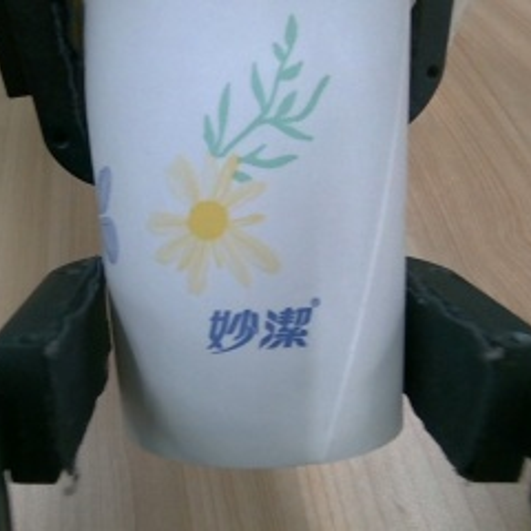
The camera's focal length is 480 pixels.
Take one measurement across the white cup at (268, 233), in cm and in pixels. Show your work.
Physical size ≈ 4.6 cm
Opposite edges: (105, 233), (403, 233)
Apparent size = 403 - 105 = 298 px
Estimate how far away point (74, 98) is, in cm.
9.3
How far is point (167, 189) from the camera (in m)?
0.066
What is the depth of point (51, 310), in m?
0.074
